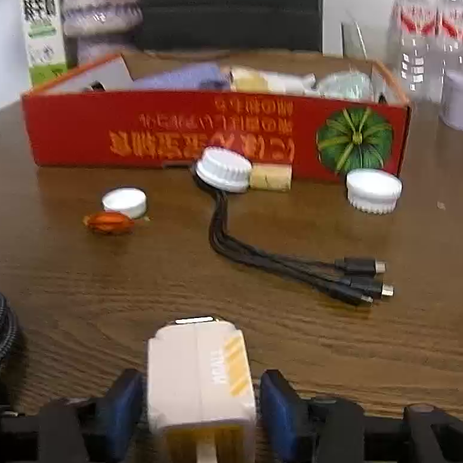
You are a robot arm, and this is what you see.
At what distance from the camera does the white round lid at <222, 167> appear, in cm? 31 centimeters
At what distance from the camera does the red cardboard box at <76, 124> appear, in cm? 35 centimeters
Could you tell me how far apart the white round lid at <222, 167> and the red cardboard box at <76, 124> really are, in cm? 14 centimeters
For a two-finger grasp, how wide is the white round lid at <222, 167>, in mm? 39 millimeters
